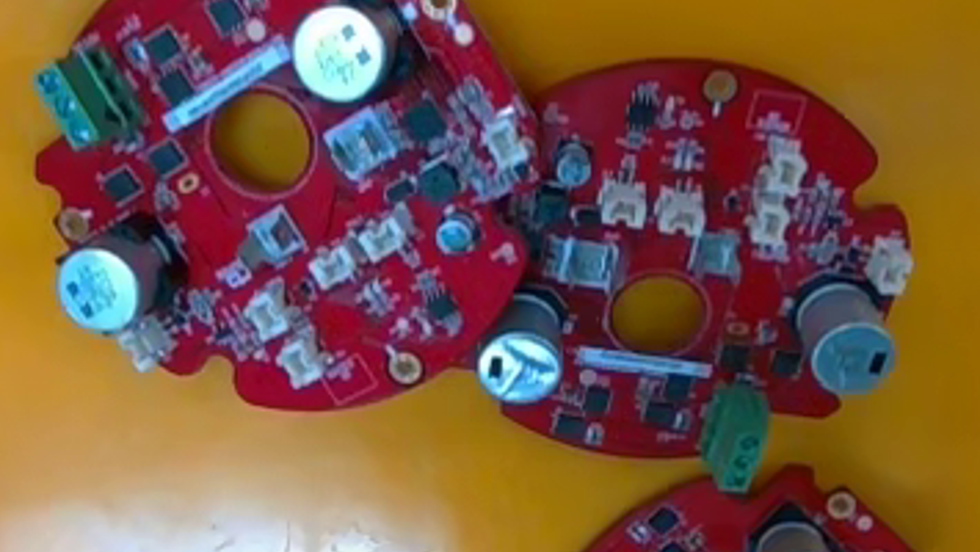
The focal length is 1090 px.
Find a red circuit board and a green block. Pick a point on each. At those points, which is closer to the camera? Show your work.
Red circuit board: pixel (216, 20), depth ≈ 19.3 cm
Green block: pixel (735, 431), depth ≈ 21.8 cm
Comparison: 19.3 < 21.8
Closer: red circuit board
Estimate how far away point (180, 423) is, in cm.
22.5
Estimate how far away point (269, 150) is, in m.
0.202
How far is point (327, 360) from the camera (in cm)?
20.8
